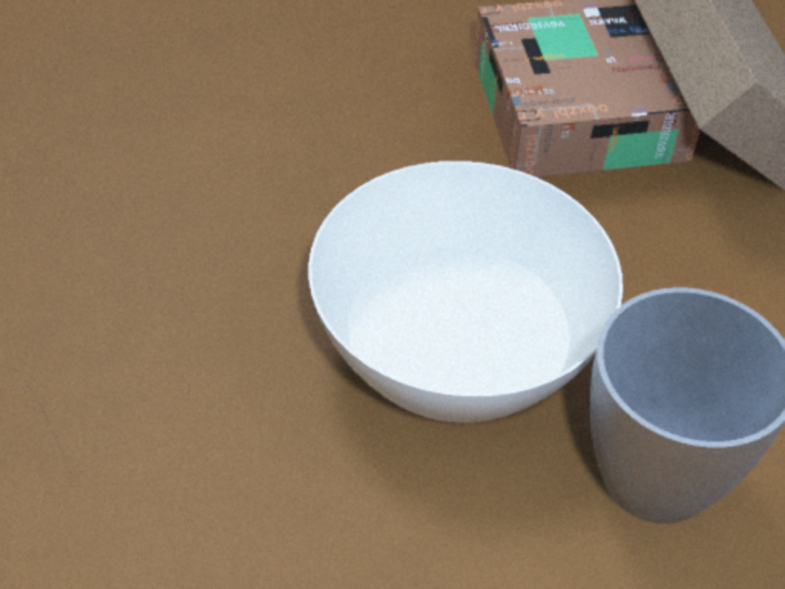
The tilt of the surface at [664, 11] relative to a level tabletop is 50 degrees.
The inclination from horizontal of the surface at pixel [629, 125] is 89 degrees.
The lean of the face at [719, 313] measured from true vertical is 2 degrees.
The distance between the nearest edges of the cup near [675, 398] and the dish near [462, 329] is 0.008 metres.
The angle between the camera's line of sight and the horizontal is 49 degrees.
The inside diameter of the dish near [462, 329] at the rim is 0.130 metres.
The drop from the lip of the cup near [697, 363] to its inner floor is 0.073 metres.
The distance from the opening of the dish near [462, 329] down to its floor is 0.040 metres.
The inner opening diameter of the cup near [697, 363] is 0.068 metres.
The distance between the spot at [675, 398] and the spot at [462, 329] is 0.099 metres.
